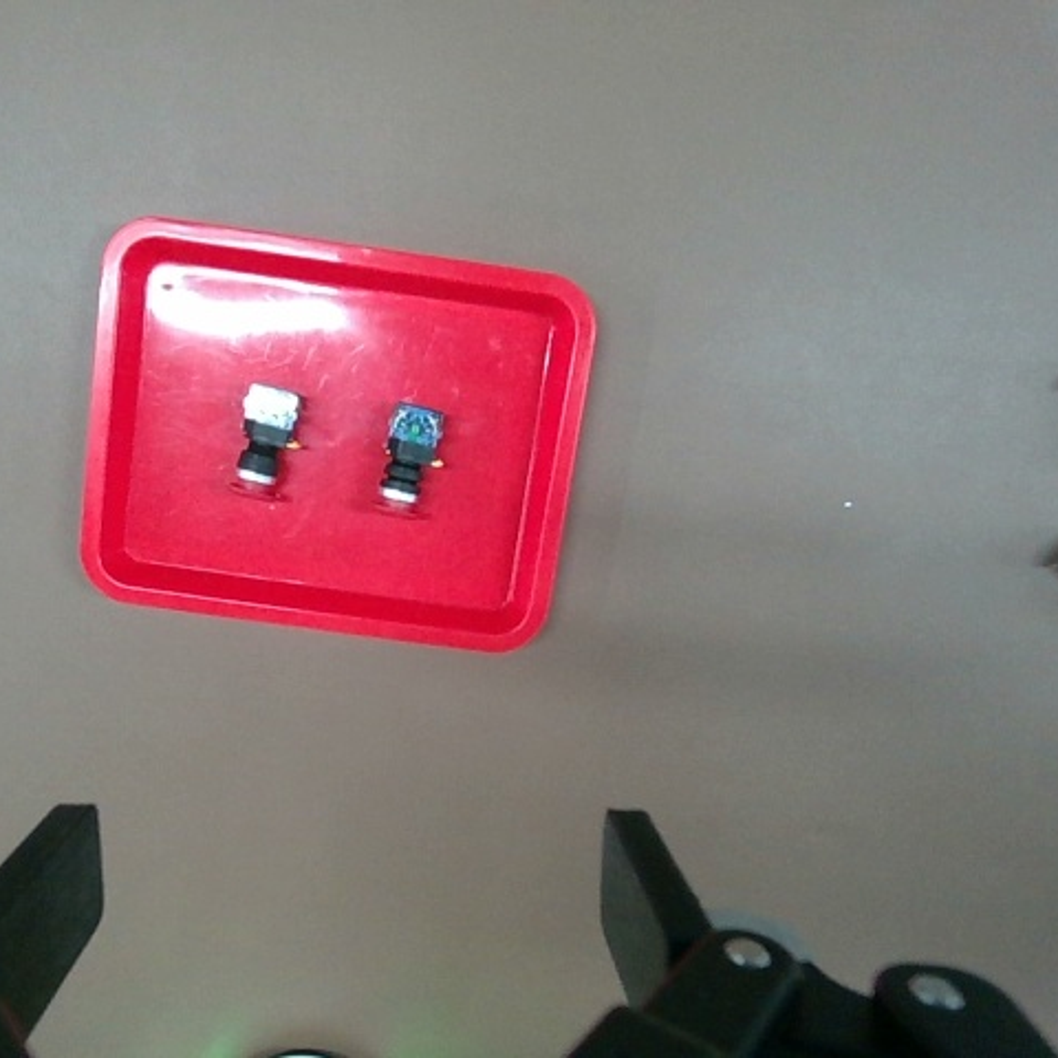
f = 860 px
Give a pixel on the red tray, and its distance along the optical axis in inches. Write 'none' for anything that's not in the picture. <333, 563>, 24.8 inches
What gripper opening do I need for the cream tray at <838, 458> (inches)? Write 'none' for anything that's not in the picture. none
